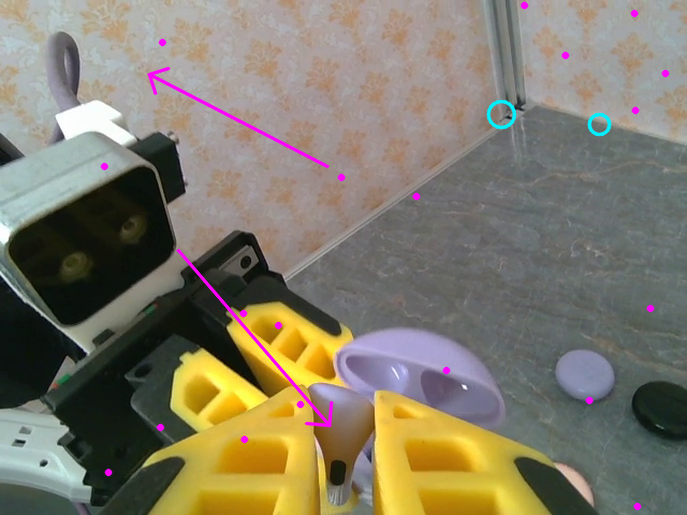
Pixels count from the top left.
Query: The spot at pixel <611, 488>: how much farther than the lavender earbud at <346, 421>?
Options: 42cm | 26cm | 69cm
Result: 26cm
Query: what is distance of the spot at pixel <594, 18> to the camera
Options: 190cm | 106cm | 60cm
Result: 60cm
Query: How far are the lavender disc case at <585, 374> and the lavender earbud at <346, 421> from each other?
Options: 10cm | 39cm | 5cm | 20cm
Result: 39cm
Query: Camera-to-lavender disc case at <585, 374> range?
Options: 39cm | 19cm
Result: 39cm
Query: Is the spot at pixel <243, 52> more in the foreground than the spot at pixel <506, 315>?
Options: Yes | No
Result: No
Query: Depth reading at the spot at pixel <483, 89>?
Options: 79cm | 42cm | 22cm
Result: 79cm
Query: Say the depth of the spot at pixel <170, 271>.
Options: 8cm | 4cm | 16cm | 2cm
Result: 16cm
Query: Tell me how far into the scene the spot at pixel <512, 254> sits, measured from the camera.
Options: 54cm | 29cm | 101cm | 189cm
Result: 54cm
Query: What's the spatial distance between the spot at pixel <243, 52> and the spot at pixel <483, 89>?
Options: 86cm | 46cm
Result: 46cm
